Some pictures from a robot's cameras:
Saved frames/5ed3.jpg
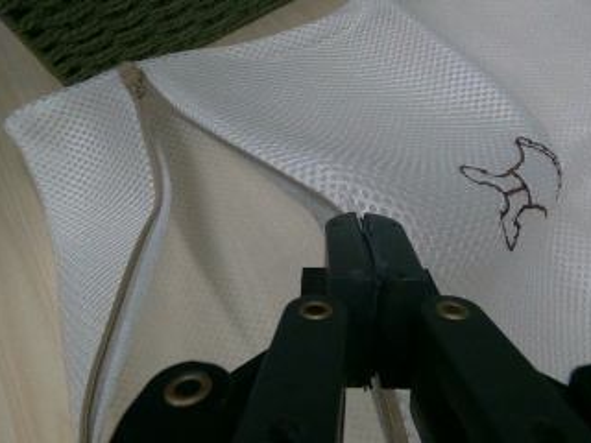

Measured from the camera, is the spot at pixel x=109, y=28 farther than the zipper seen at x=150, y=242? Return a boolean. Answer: True
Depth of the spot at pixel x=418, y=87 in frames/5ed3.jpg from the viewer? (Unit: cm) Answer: 25.8
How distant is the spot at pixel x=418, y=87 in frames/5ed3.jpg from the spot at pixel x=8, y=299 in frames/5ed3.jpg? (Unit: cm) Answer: 27.8
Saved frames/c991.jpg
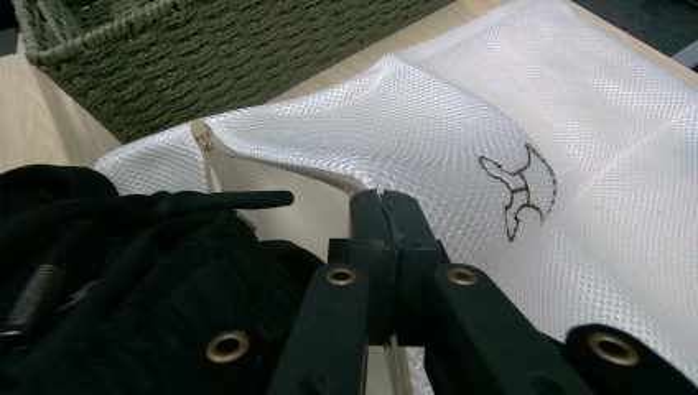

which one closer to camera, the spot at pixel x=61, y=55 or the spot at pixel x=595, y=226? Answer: spot at pixel x=61, y=55
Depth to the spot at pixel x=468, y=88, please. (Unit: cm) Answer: 32.3
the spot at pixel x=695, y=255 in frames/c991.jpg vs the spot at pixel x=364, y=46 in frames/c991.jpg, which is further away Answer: spot at pixel x=364, y=46 in frames/c991.jpg
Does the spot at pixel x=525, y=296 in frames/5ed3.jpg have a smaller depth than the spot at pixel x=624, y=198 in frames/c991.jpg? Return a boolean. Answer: True
